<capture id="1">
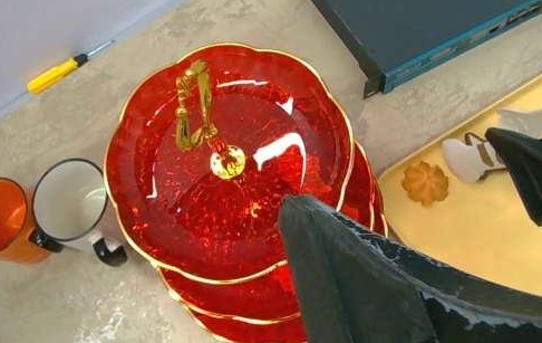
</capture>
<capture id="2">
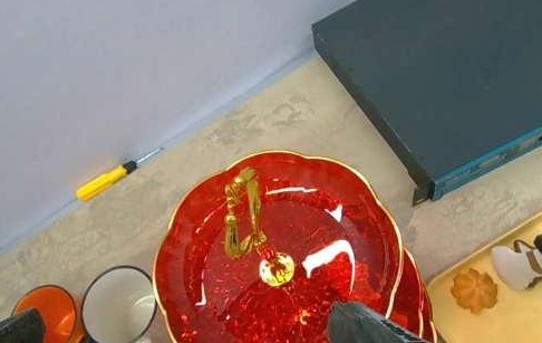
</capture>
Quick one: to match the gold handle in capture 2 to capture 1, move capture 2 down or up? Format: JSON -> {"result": "up"}
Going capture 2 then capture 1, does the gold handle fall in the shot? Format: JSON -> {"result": "no"}
